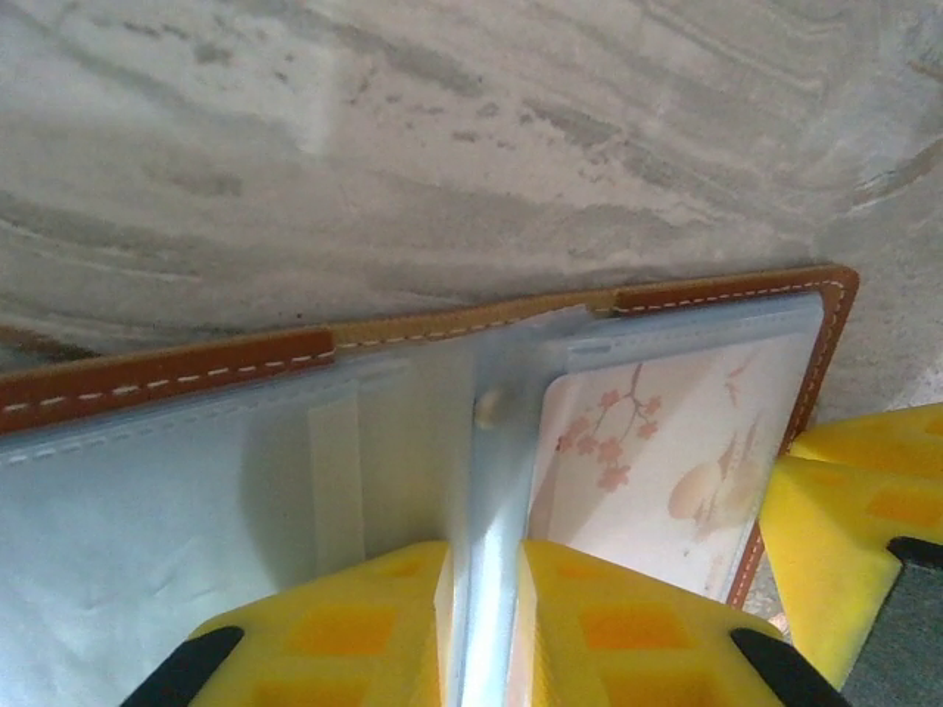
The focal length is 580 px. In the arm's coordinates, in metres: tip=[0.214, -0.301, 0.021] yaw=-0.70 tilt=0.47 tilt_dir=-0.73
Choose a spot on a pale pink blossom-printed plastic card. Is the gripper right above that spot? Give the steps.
Pale pink blossom-printed plastic card: pixel (656, 452)
Going straight down, the gripper lands at: (486, 571)
Gap right in the image ≈ 0.028 m
Gap up in the image ≈ 0.016 m
Image right, in the arm's axes = (cos(yaw), sin(yaw)) = (cos(-0.70), sin(-0.70)) = (0.765, -0.644)
Image up, in the arm's axes = (-sin(yaw), cos(yaw)) = (0.644, 0.765)
Move = gap right × image right + gap up × image up = 0.028 × (0.765, -0.644) + 0.016 × (0.644, 0.765) = (0.032, -0.006) m
New position = tip + move = (0.214, -0.301) + (0.032, -0.006) = (0.246, -0.307) m
Length of the move = √(0.032² + (-0.006)²) = 0.033 m
Lined up (within 0.02 m)? 0.033 ≥ 0.02, so no
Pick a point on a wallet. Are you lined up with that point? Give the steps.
Wallet: pixel (181, 485)
Going straight down, the gripper lands at: (486, 571)
Gap right in the image ≈ -0.039 m
Gap up in the image ≈ 0.030 m
Image right, in the arm's axes = (cos(yaw), sin(yaw)) = (cos(-0.70), sin(-0.70)) = (0.765, -0.644)
Image up, in the arm's axes = (-sin(yaw), cos(yaw)) = (0.644, 0.765)
Move = gap right × image right + gap up × image up = -0.039 × (0.765, -0.644) + 0.030 × (0.644, 0.765) = (-0.011, 0.048) m
New position = tip + move = (0.214, -0.301) + (-0.011, 0.048) = (0.203, -0.253) m
Length of the move = √((-0.011)² + 0.048²) = 0.049 m
Lined up (within 0.02 m)? 0.049 ≥ 0.02, so no
